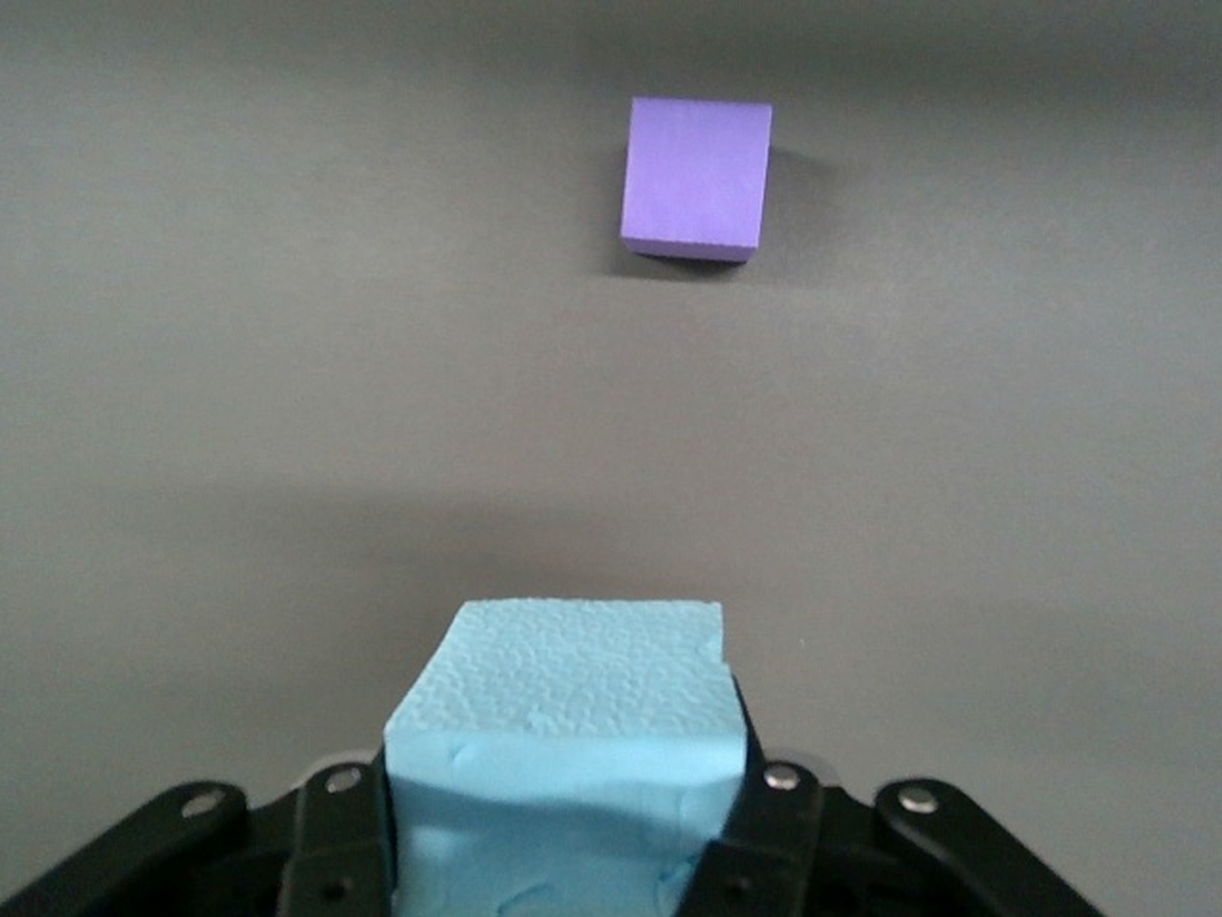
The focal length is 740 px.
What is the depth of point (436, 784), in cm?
11.3
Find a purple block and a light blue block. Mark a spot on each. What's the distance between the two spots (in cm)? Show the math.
Purple block: pixel (697, 153), depth: about 32.4 cm
Light blue block: pixel (566, 744), depth: about 10.9 cm
Difference in the image plane: about 18.2 cm
Depth difference = 32.4 - 10.9 = 21.5 cm
Total distance = sqrt(difference in the image plane^2 + depth difference^2) = sqrt(18.2^2 + 21.5^2) = 28.2 cm
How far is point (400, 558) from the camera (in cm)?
42.3
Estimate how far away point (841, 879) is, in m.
0.103
